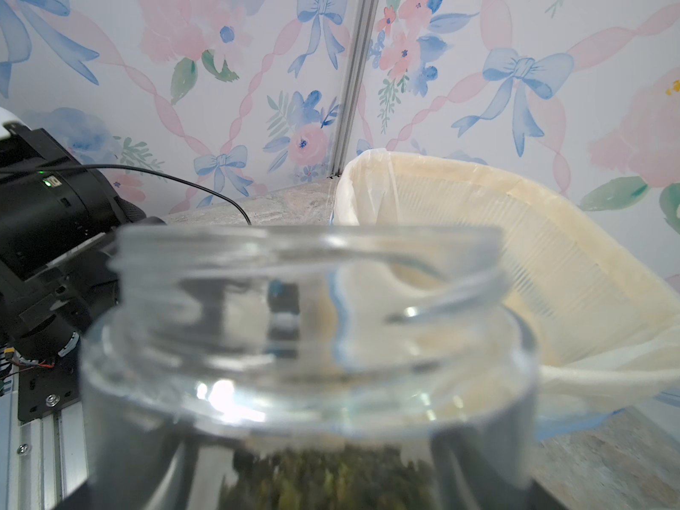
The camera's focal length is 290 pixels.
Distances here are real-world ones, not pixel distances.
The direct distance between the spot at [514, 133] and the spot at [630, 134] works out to 16.0 centimeters.
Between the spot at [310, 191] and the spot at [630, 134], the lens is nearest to the spot at [630, 134].
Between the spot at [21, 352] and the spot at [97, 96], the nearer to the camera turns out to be the spot at [21, 352].
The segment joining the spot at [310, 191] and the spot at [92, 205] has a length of 66.0 centimeters.
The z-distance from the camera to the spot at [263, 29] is 60.7 centimeters.
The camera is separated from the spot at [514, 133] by 58.7 centimeters.
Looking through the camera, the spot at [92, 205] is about 18.6 centimeters away.
